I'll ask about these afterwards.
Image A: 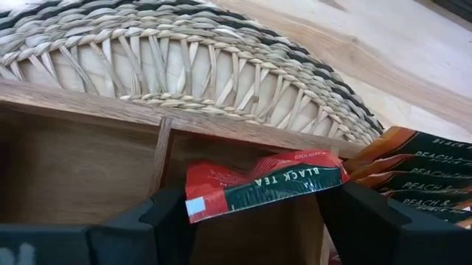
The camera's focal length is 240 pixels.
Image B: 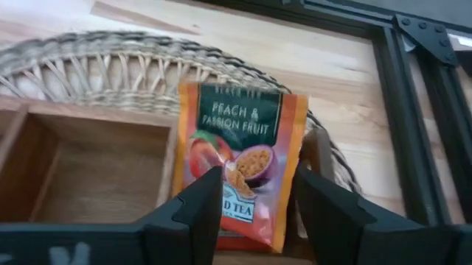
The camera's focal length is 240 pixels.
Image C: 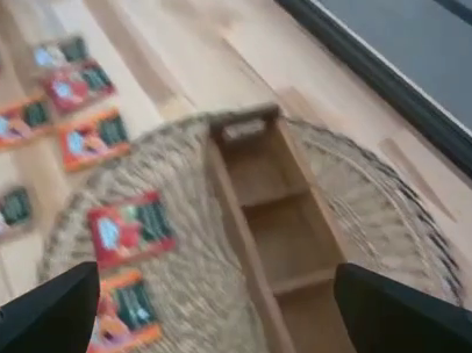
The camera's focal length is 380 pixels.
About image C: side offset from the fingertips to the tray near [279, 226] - 0.078 metres right
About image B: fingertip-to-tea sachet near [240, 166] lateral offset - 0.009 metres left
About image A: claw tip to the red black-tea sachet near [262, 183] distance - 0.037 metres
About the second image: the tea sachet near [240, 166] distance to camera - 0.121 metres
